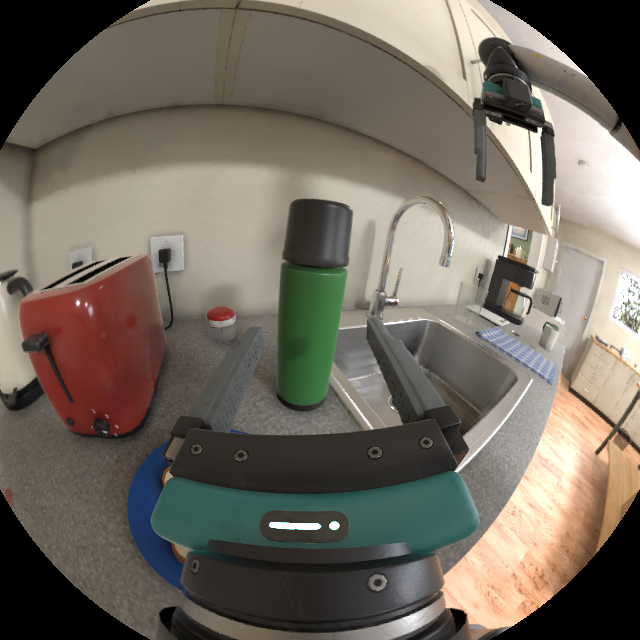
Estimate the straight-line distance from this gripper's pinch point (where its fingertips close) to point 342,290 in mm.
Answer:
82

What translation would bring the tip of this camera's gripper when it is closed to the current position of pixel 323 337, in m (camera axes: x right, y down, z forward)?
(0.008, 0.010, 0.072)

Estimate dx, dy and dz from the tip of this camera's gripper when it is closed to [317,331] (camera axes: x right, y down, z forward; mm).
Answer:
(2, 3, 65)

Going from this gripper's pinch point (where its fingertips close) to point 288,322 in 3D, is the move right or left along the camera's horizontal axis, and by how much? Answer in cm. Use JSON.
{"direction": "left", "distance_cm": 3.0}

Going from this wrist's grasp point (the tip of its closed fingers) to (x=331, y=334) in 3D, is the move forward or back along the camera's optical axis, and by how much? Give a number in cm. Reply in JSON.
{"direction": "forward", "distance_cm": 7.8}

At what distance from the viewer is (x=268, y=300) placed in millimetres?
562

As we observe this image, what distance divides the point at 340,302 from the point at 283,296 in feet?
0.20

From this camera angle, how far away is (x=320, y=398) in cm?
28.6

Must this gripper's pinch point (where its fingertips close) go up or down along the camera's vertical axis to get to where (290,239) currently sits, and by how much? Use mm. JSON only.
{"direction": "up", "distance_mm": 90}

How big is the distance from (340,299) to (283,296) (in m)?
0.06

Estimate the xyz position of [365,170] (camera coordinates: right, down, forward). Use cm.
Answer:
(12.8, -42.0, 50.5)

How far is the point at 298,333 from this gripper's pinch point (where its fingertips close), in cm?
6.9

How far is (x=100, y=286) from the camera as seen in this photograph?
0.14 metres

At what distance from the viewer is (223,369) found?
109mm

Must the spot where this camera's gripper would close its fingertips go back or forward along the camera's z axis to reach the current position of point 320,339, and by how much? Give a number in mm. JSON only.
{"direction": "forward", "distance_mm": 71}

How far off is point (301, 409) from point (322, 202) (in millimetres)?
253

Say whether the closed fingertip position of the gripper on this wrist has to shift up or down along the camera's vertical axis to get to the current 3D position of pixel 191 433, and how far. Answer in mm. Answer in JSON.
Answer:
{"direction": "down", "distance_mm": 28}

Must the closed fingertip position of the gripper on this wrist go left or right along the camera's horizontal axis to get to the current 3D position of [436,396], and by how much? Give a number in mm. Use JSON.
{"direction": "right", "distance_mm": 53}

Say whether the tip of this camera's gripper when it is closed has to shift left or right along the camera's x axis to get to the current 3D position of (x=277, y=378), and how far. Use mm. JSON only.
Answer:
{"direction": "left", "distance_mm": 53}

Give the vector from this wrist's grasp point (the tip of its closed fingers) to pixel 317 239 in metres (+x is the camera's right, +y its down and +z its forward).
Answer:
(0.002, -0.085, 0.027)
